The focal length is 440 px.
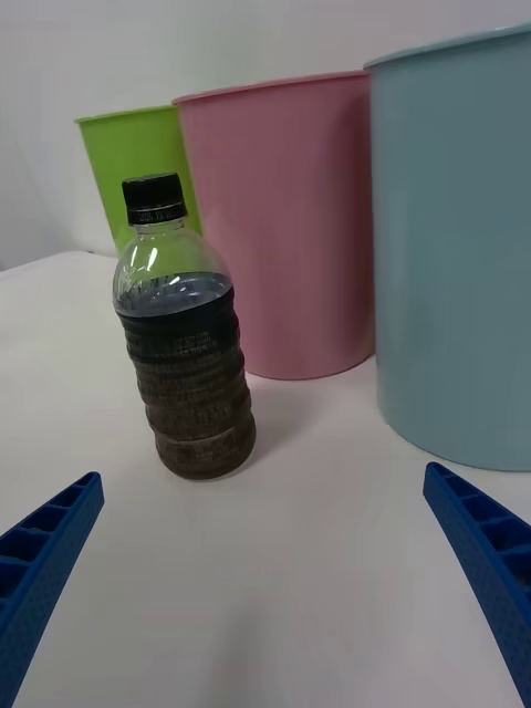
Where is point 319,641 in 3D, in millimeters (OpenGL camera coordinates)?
(26, -125, -189)

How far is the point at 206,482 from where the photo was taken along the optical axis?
0.282 meters

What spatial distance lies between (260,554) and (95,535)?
100 mm

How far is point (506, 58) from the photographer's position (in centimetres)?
16.2

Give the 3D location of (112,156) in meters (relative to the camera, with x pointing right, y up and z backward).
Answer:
(-0.136, 0.184, -0.395)

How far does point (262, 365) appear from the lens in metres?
0.380

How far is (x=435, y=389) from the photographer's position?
25.6 centimetres

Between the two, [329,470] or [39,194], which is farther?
[39,194]

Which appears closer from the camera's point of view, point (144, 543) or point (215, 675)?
point (215, 675)

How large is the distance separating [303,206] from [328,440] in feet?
0.539

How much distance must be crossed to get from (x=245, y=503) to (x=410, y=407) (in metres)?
0.120

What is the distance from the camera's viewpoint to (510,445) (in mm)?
246

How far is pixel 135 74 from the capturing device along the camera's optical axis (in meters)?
0.557

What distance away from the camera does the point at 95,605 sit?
21.7cm

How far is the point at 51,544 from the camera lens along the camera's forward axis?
0.351ft

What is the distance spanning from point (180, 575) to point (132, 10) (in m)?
0.611

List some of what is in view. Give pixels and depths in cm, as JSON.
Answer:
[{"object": "bottle", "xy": [183, 342], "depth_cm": 23.5}]

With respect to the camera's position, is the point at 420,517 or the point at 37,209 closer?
the point at 420,517
